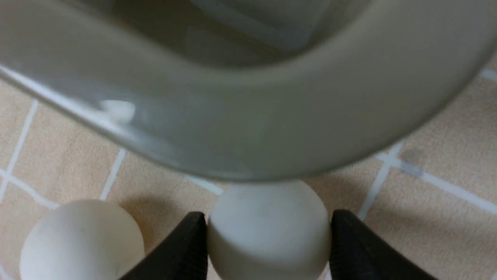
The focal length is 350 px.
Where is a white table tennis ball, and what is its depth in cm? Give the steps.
Location: (270, 242)
Edge pixels: (207, 230), (330, 230)
Span in pixels = 330 - 207 = 123 px
Physical span ≈ 3.7 cm
Depth = focal length * physical span / span in pixels = 350 * 3.7 / 123 = 10.5 cm
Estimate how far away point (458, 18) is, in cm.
3.9
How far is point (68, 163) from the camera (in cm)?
15.2
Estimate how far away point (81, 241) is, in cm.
11.3
